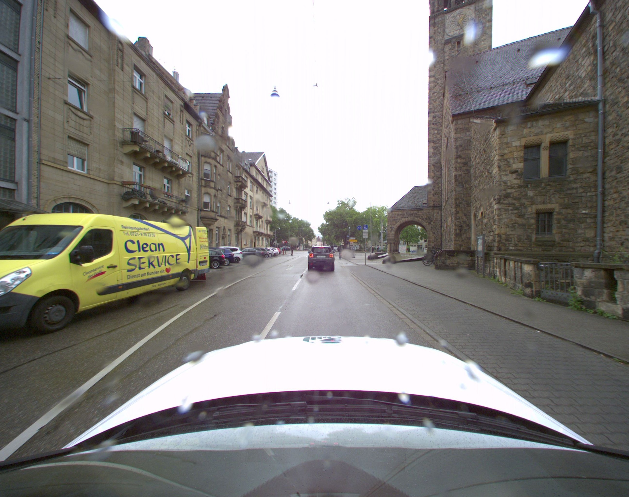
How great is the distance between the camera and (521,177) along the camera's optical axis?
9890 millimetres

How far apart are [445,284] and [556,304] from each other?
140 inches

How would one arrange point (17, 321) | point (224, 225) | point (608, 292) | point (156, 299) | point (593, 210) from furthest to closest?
point (224, 225)
point (593, 210)
point (156, 299)
point (608, 292)
point (17, 321)

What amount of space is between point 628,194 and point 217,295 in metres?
13.7

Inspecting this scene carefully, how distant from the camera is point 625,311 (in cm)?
455

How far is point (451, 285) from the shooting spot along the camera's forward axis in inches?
350

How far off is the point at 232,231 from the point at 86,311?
109 feet

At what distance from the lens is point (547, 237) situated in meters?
9.60

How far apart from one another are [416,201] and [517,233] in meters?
25.0

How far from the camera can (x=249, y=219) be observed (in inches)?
1834

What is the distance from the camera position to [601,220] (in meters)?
8.77

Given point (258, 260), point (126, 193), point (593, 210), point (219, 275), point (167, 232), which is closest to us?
point (167, 232)

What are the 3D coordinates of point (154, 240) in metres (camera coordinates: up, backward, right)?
(0.20, -7.27, -5.06)

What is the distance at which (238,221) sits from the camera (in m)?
38.4

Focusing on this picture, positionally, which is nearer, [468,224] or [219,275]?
[219,275]

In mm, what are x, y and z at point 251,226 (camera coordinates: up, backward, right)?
(4134, -47499, -13596)

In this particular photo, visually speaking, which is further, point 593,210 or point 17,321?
point 593,210

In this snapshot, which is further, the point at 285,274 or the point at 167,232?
the point at 285,274

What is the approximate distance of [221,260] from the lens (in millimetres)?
17474

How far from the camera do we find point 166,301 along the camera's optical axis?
7.35 meters

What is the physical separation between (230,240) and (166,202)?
16.5 meters

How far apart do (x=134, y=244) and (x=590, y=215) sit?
618 inches

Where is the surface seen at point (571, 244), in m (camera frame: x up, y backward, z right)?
(0.10, -9.26, 9.93)
